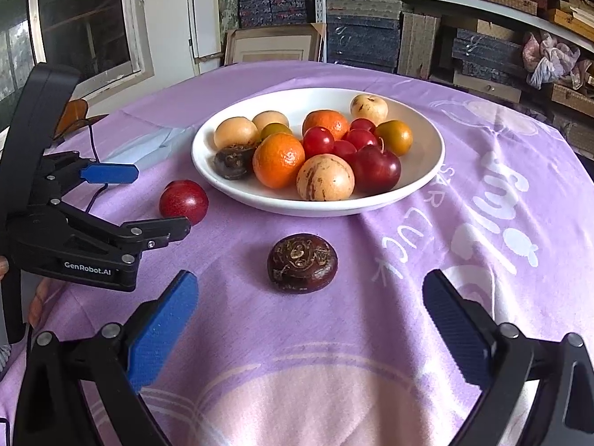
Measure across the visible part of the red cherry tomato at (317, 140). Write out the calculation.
Real span ≈ 2.6 cm
Edge pixels: (302, 144), (333, 137)
Span in pixels = sqrt((333 - 302)^2 + (144 - 137)^2) = 32 px
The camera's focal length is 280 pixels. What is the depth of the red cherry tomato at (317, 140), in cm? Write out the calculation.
Distance from the camera = focal length * real span / span in pixels = 280 * 2.6 / 32 = 22.8 cm
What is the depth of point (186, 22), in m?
1.239
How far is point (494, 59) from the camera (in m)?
0.921
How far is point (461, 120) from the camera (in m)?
0.374
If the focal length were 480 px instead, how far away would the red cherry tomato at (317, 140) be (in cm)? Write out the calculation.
Distance from the camera = focal length * real span / span in pixels = 480 * 2.6 / 32 = 39.0 cm
